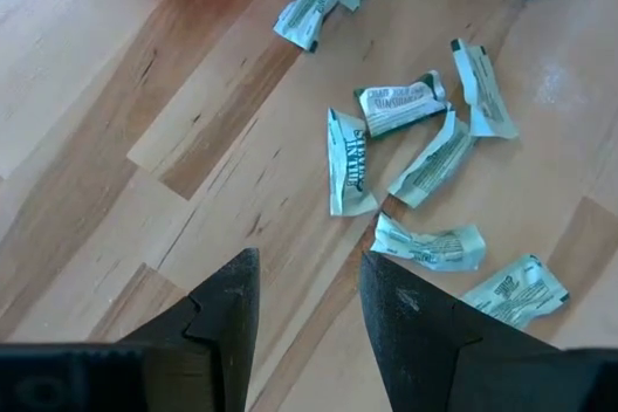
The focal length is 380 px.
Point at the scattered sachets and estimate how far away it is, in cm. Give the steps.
Location: (431, 166)
Edge pixels: (422, 150), (452, 171)
Apparent span = √((452 - 422)² + (171 - 150)²) = 37 px
Physical span ≈ 2.0 cm
Depth = focal length · physical span / apparent span = 380 · 2.0 / 37 = 20.5 cm
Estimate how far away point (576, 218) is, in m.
0.215
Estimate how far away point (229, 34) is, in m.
0.226
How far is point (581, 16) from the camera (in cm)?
23.8
